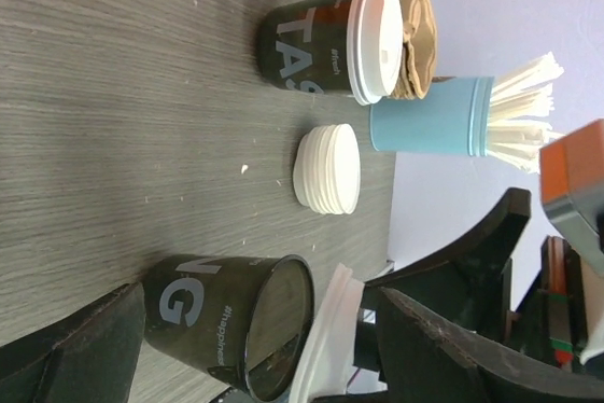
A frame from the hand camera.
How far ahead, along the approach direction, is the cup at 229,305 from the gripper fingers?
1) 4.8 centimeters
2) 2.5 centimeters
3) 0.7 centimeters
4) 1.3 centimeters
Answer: 1) 4.8 centimeters
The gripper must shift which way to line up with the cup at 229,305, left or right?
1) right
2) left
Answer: 2) left
